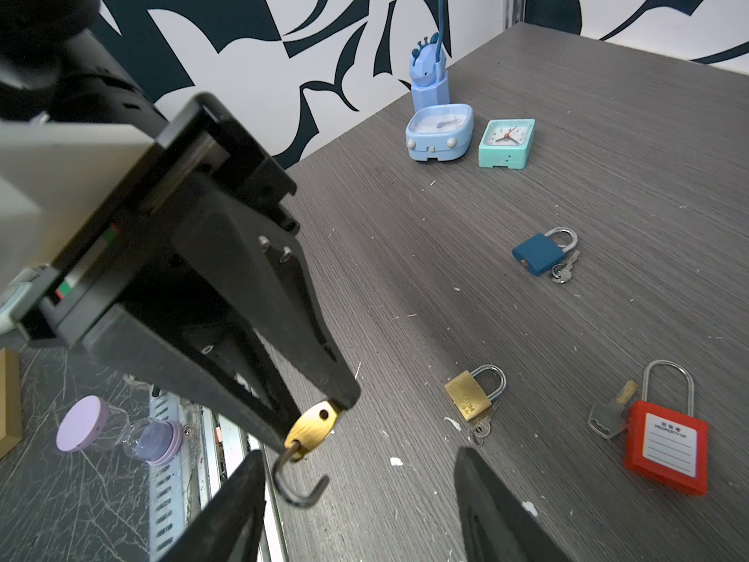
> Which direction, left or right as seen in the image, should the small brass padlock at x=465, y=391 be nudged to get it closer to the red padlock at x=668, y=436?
right
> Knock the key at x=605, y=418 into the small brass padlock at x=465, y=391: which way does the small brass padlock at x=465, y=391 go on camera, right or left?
left
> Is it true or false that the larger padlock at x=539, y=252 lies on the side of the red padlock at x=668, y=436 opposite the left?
false
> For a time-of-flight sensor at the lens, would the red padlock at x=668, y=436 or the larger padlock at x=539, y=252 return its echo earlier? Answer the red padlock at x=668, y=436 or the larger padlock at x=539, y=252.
the red padlock
